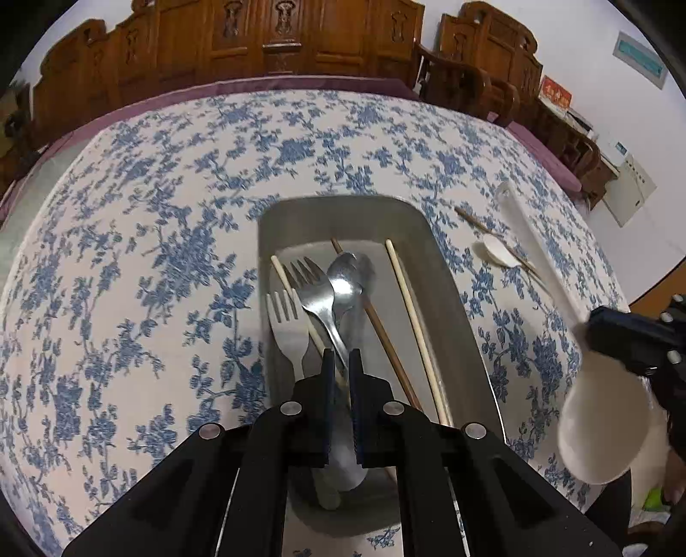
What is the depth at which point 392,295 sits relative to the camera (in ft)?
0.696

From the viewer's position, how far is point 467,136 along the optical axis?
42.7 cm

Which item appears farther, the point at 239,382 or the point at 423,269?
the point at 423,269

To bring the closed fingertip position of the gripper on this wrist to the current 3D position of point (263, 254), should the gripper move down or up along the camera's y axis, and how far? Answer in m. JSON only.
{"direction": "up", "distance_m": 0.060}

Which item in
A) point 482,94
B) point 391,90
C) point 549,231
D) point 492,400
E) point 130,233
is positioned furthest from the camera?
point 391,90

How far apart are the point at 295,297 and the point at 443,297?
0.341 ft

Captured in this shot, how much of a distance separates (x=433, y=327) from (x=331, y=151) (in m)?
0.255

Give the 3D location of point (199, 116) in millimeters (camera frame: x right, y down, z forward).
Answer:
(-257, -313, 342)

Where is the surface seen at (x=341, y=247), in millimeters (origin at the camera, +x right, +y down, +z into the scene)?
(-1, -38, 228)

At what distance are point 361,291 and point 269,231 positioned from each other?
84 mm

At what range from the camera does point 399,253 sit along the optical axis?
0.753 ft

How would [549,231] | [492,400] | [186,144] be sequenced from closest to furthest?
[492,400] < [186,144] < [549,231]

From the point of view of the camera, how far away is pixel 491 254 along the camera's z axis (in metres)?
0.245

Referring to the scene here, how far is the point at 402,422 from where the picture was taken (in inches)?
2.85

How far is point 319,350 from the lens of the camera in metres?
0.178

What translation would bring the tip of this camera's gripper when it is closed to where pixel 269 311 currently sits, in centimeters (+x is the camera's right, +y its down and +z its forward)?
(-4.9, -2.2, 4.1)

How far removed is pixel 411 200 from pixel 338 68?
1.004 meters

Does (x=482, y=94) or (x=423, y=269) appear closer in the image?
(x=423, y=269)

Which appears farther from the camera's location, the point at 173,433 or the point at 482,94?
the point at 482,94

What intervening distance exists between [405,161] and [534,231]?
267 millimetres

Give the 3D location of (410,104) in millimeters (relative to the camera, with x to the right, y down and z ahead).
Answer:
(153, -419, 469)

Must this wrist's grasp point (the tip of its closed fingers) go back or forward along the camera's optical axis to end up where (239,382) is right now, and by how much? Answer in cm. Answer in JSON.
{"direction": "forward", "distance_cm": 3.3}

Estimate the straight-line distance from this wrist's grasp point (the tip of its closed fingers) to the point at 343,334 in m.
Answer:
0.060

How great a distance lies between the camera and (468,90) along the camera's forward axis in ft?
1.853

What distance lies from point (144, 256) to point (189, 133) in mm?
251

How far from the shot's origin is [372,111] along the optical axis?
40.5cm

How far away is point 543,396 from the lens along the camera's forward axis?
185 mm
